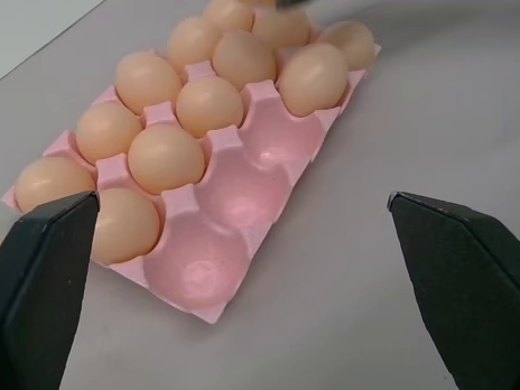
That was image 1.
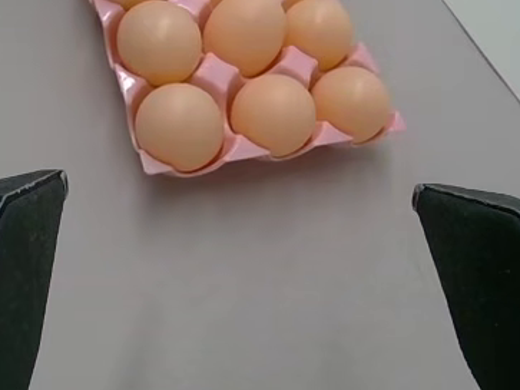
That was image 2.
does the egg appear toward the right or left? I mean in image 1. Left
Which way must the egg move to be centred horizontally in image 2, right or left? Right
